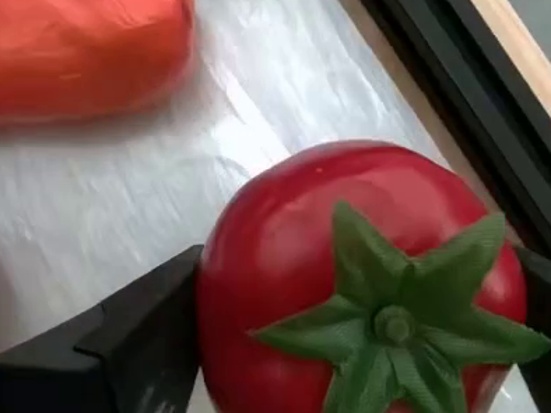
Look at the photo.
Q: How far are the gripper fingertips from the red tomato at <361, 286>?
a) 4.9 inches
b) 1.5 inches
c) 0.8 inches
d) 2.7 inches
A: b
